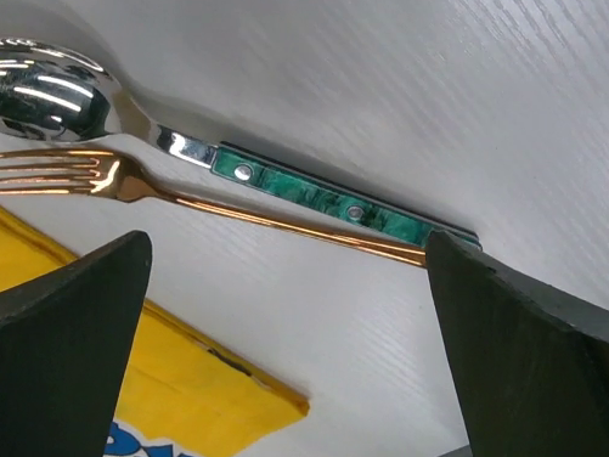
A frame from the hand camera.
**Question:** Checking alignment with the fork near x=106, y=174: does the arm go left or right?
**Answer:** Left.

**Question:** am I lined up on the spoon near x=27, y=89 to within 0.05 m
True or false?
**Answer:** False.

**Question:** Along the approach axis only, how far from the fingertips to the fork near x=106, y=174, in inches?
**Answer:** Approximately 1.8 in.

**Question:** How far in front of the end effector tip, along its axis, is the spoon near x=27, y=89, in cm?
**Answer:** Approximately 4.0 cm.

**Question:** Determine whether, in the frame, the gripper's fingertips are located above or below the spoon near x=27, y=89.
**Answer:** Below.

